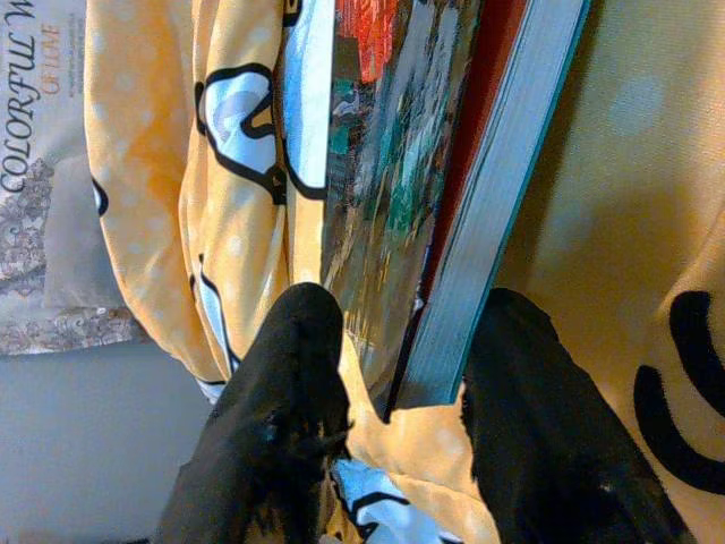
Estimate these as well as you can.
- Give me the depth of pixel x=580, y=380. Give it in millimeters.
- Around 70mm.
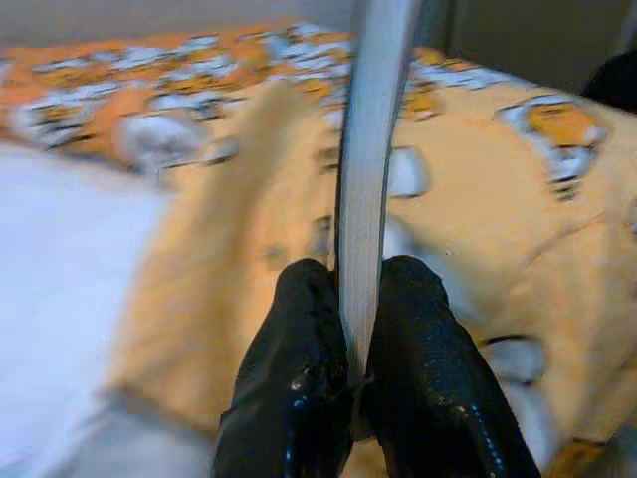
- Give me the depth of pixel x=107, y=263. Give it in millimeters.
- Around 383mm.
